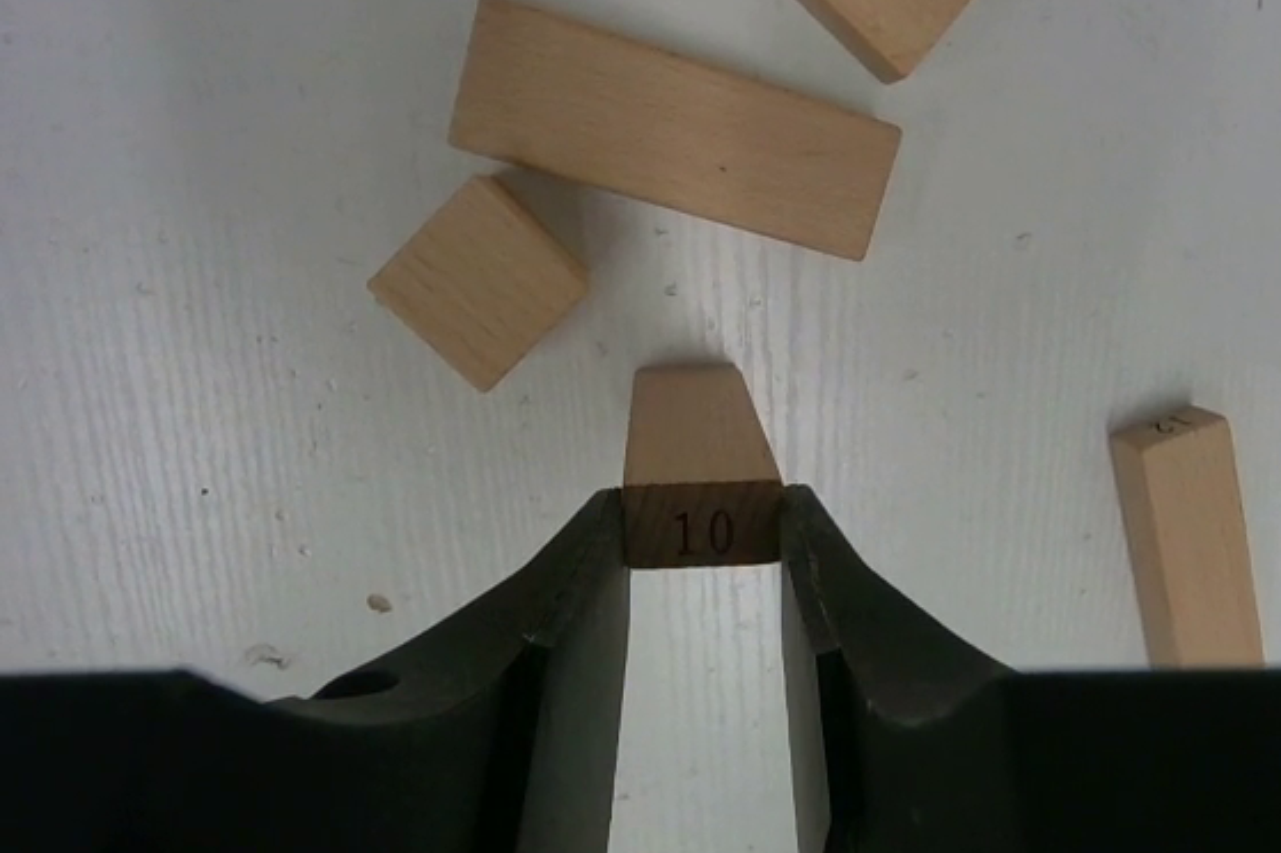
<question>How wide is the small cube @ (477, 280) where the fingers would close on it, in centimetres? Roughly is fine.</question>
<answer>Best guess: 3 cm.</answer>
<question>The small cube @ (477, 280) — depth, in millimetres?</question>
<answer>I'd say 168 mm.</answer>
